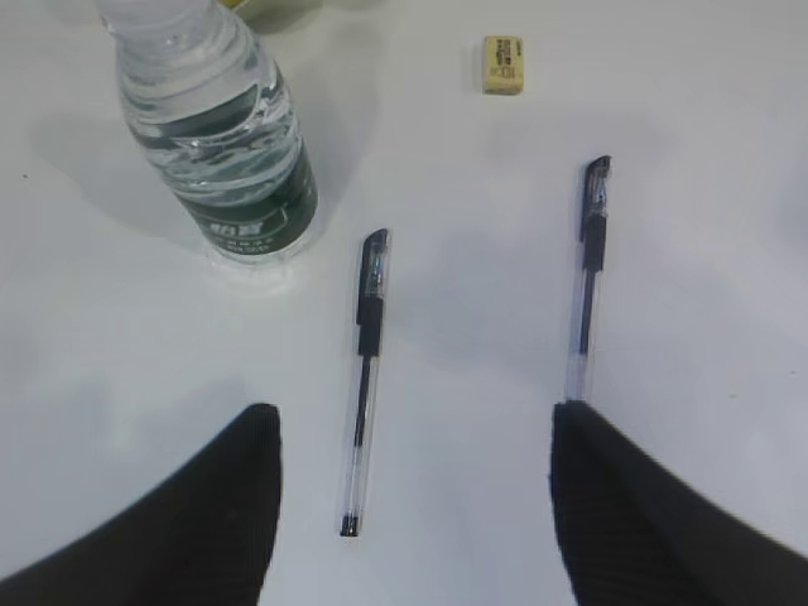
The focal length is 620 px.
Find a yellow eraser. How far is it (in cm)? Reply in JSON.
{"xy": [504, 65], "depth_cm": 35.7}
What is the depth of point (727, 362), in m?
0.32
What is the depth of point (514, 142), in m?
0.35
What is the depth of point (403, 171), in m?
0.35
